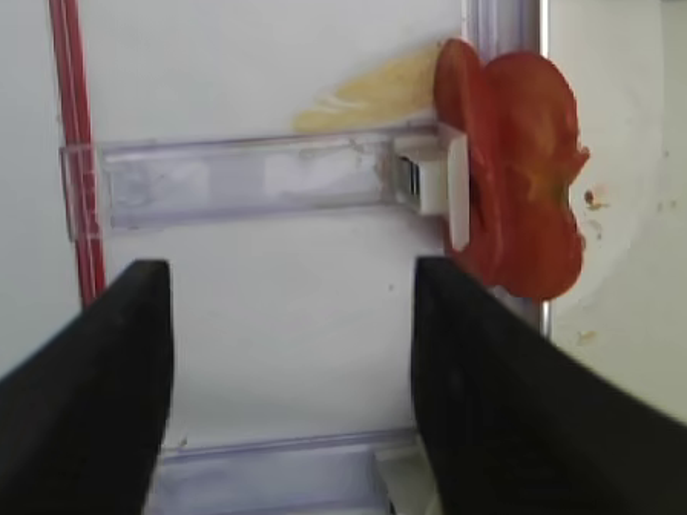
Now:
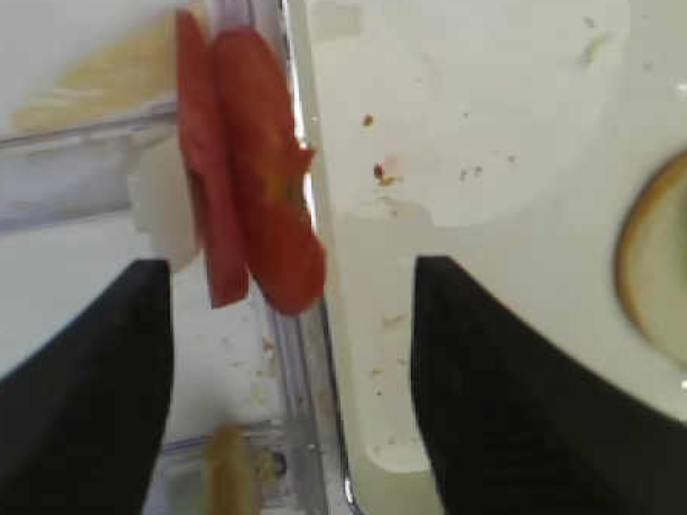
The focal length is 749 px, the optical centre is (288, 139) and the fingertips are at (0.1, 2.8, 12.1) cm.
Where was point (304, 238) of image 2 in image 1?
[568, 232]
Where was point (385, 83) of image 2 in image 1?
[601, 120]
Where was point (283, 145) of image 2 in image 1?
[557, 150]
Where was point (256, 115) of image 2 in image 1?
[529, 123]
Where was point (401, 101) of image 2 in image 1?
[611, 138]
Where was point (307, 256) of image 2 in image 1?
[570, 249]
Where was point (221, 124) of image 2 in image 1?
[497, 129]
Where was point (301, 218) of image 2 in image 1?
[566, 215]
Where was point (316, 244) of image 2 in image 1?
[579, 238]
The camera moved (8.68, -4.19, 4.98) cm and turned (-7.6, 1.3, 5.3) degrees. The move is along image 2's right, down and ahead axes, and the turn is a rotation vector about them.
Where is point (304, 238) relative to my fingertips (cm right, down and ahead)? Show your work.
Match in image 1: (568, 232)
Lens distortion: small
With the camera's turn undone = (568, 232) rotated by (7.6, -1.3, -5.3) degrees = (550, 107)
Disparity in x = 550 - 304 = 246 px
Pixels from centre = 550 - 288 = 262 px
Depth = (focal length * move right - pixels from centre * move ahead) / disparity = (749 * 8.68 - 262 * 4.98) / 246 = (6501.32 - 1304.76) / 246 = 5196.56 / 246 = 21.1 cm
Right of the camera = (x - centre x) * depth / focal length = (304 - 288) * 21.1 / 749 = 0.5 cm
Down from the camera = (y - centre y) * depth / focal length = (238 - 139) * 21.1 / 749 = 2.8 cm
Offset = (right, down, depth) - fingertips = (0.5, 2.8, 21.1) - (0.1, 2.8, 12.1) = (0.4, 0.0, 9.0) cm
Between the fingers? no
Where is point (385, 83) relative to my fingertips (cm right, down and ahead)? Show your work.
Match in image 1: (601, 120)
Lens distortion: small
With the camera's turn undone = (601, 120) rotated by (7.6, -1.3, -5.3) degrees = (578, -8)
Disparity in x = 578 - 385 = 193 px
Pixels from centre = 578 - 288 = 290 px
Depth = (focal length * move right - pixels from centre * move ahead) / disparity = (749 * 8.68 - 290 * 4.98) / 193 = (6501.32 - 1444.2) / 193 = 5057.12 / 193 = 26.2 cm
Right of the camera = (x - centre x) * depth / focal length = (385 - 288) * 26.2 / 749 = 3.4 cm
Down from the camera = (y - centre y) * depth / focal length = (83 - 139) * 26.2 / 749 = -2.0 cm
Offset = (right, down, depth) - fingertips = (3.4, -2.0, 26.2) - (0.1, 2.8, 12.1) = (3.3, -4.8, 14.1) cm
Between the fingers? no
